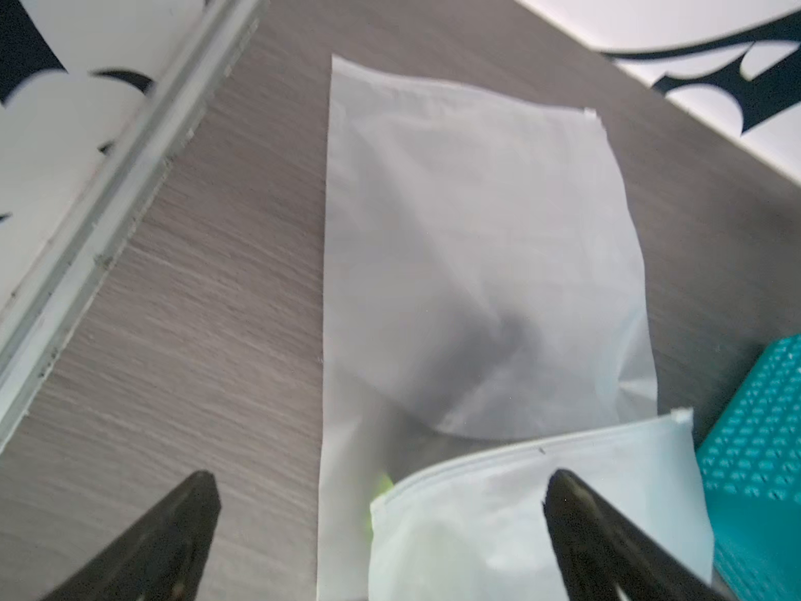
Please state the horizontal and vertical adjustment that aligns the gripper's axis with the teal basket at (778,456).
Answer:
10.0 inches right / 3.7 inches down.
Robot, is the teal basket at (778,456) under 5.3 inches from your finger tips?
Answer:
No.
